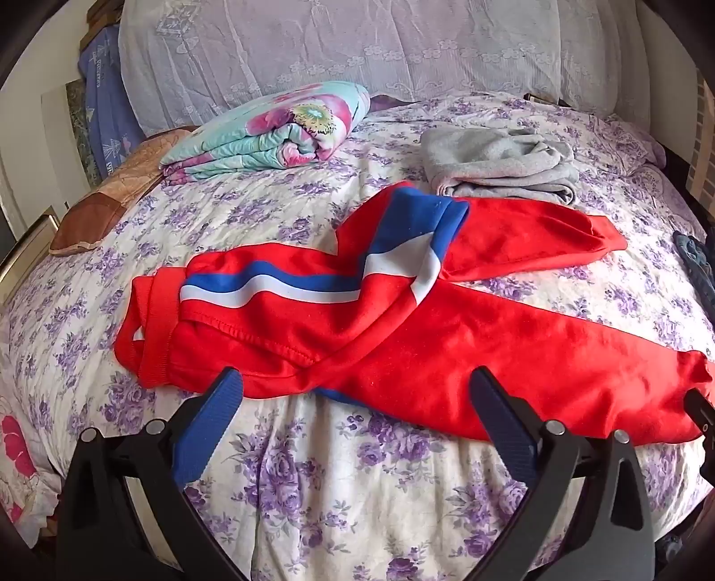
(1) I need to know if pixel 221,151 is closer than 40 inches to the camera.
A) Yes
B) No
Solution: A
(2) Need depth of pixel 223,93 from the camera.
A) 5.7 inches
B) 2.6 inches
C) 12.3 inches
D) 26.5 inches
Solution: D
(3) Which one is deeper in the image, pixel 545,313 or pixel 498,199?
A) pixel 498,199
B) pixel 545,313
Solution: A
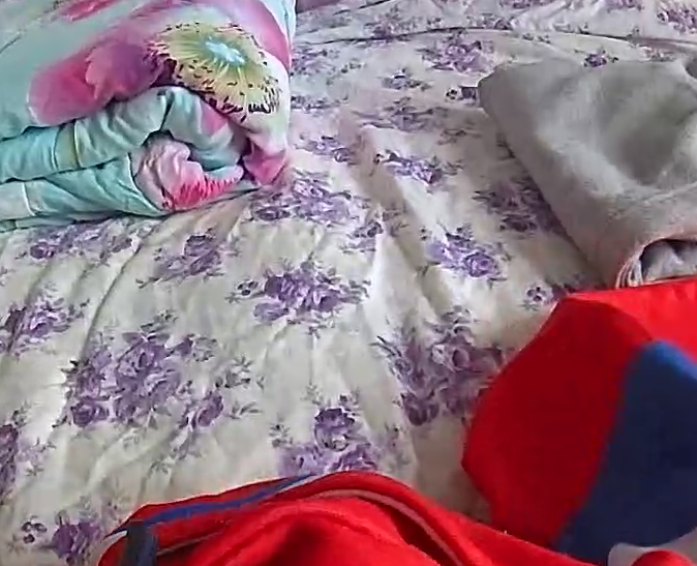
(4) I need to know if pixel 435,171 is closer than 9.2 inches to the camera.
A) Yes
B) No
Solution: B
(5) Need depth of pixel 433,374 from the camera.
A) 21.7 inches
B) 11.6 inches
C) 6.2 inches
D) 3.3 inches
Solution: B
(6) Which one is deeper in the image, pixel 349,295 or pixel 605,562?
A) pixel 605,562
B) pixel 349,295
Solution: B
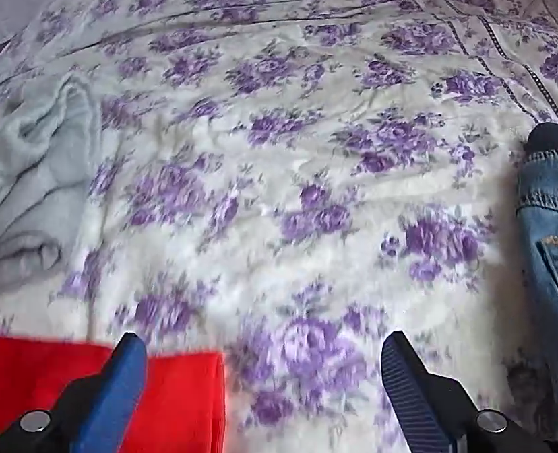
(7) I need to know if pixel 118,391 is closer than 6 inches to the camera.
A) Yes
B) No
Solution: A
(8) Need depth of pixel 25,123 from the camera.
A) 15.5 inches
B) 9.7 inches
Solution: B
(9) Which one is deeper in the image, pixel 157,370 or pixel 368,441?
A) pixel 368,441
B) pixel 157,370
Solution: B
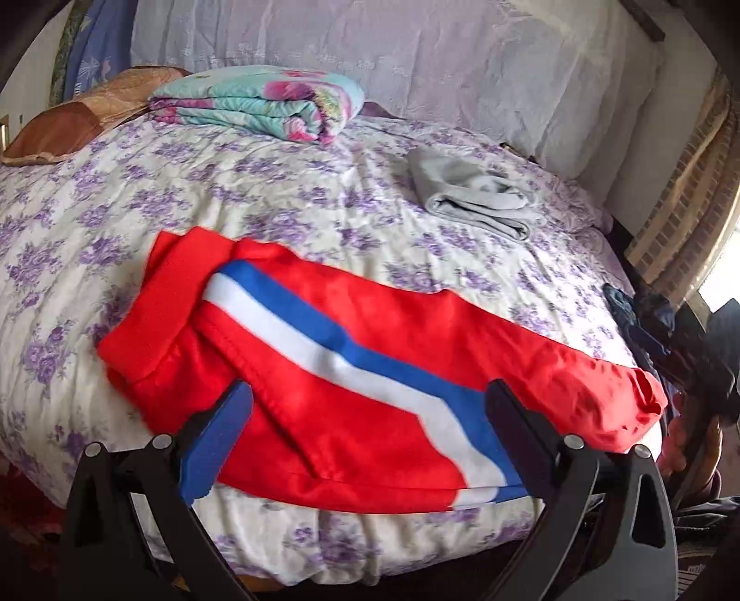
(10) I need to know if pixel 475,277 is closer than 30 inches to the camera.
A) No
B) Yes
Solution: B
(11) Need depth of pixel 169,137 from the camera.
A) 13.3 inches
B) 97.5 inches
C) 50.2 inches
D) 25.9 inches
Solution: A
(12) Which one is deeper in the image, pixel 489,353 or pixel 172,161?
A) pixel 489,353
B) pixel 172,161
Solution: B
